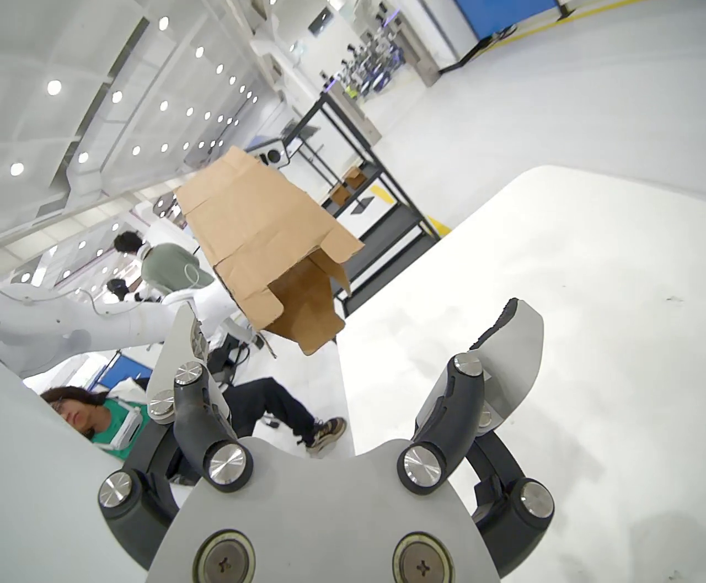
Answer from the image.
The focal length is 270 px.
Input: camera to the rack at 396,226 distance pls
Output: 147.4 cm
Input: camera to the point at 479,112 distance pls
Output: 246.6 cm
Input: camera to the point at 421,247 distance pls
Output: 156.3 cm
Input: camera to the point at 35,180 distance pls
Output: 317.4 cm
